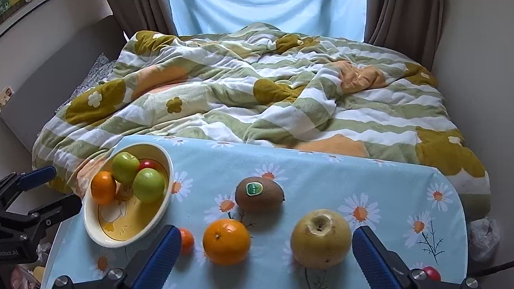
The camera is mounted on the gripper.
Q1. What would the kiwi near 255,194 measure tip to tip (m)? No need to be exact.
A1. 0.06 meters.

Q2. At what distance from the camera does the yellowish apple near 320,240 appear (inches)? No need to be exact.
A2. 8 inches.

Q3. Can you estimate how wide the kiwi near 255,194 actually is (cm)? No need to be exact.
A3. 5 centimeters.

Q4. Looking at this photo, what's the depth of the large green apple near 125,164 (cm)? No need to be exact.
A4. 31 centimeters.

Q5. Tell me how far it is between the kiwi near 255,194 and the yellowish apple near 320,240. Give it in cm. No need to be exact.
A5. 11 centimeters.

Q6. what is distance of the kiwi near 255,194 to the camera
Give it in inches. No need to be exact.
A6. 11 inches.

